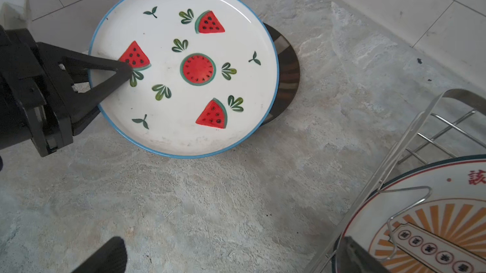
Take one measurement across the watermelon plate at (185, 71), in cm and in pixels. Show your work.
Real span ≈ 17.1 cm
Opposite edges: (130, 80), (277, 53)
Apparent span = √((277 - 130)² + (80 - 53)²) = 149 px
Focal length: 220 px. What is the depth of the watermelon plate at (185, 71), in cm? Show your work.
Depth = focal length · real span / apparent span = 220 · 17.1 / 149 = 25.2 cm
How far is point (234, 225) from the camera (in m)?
0.265
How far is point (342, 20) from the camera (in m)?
0.428
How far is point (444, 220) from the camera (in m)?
0.187
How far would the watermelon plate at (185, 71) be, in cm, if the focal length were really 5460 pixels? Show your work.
Depth = focal length · real span / apparent span = 5460 · 17.1 / 149 = 626.6 cm
